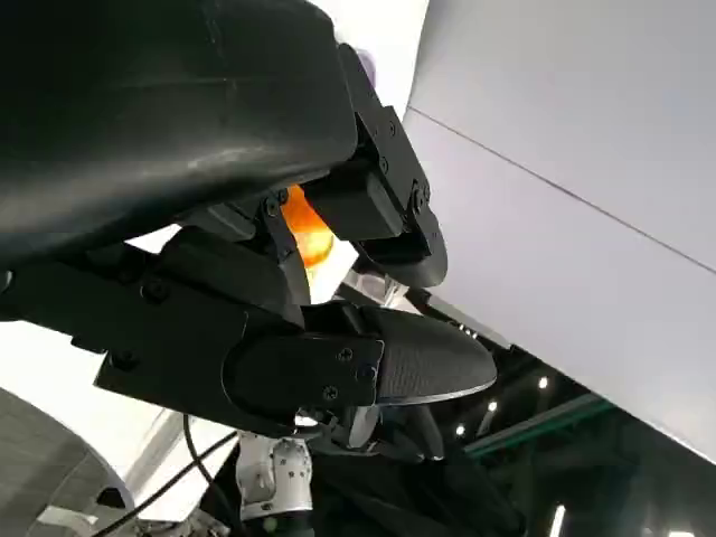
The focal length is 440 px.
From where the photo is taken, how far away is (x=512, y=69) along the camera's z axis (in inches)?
19.92

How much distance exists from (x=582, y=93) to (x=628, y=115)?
0.054m

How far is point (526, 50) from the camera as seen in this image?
1.587ft

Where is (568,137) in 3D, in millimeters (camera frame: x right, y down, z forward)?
(245, -160, 523)

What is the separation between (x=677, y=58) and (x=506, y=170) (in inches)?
8.92

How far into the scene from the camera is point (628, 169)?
506 millimetres

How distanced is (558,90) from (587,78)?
33mm

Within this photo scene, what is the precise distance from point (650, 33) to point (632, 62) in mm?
29

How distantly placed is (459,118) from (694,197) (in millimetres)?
289

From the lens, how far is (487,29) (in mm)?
492

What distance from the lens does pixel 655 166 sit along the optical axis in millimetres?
486

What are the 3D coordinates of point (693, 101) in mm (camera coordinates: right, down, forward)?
(321, -166, 425)

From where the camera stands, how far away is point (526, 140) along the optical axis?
0.557 metres

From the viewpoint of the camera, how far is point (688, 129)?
17.39 inches

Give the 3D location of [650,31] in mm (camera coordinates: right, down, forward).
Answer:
(266, -223, 405)

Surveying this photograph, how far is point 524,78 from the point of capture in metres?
0.506

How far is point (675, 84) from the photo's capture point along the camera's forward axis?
42.4 centimetres

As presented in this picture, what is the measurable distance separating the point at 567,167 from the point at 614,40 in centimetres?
15.6
